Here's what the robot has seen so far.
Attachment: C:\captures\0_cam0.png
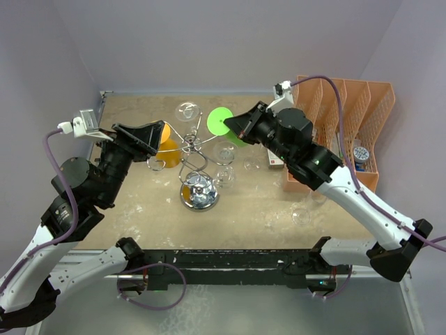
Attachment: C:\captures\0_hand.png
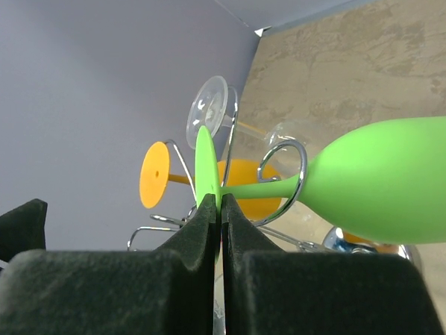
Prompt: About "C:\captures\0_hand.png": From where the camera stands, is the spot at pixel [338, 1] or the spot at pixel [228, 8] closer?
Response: Looks like the spot at pixel [338, 1].

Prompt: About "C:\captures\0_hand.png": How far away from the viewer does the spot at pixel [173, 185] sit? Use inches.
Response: Roughly 31.1 inches from the viewpoint.

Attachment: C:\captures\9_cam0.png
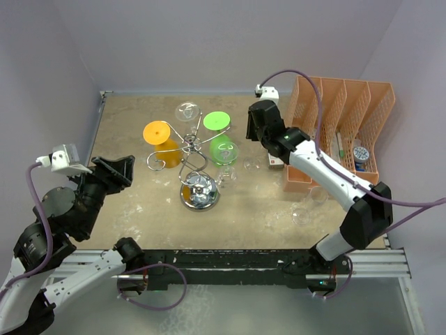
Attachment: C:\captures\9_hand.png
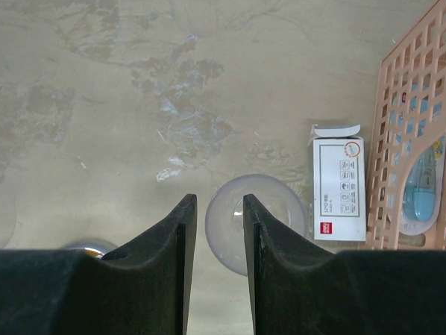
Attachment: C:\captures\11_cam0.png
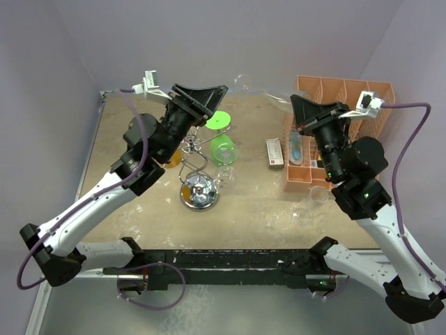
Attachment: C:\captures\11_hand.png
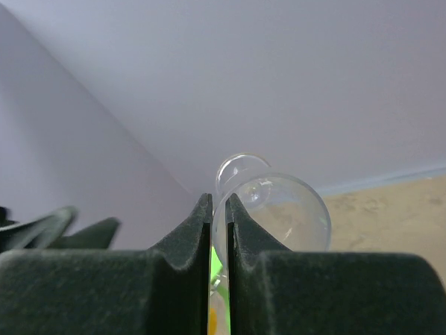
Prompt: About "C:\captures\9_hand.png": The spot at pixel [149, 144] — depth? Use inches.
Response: Close to 15.1 inches.

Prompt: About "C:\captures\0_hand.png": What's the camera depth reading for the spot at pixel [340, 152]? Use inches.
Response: 6.5 inches, roughly.

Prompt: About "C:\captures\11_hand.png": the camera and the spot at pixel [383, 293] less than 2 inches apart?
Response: yes

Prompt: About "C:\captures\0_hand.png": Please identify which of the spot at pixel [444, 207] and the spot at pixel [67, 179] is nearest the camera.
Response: The spot at pixel [444, 207] sits closer.

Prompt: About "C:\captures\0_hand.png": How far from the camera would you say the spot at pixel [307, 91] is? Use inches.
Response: Somewhere near 25.5 inches.

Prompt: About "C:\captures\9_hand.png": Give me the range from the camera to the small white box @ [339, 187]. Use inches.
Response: 12.4 inches, roughly.

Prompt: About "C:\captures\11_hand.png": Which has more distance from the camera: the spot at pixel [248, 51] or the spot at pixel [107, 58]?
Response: The spot at pixel [107, 58] is the farther one.

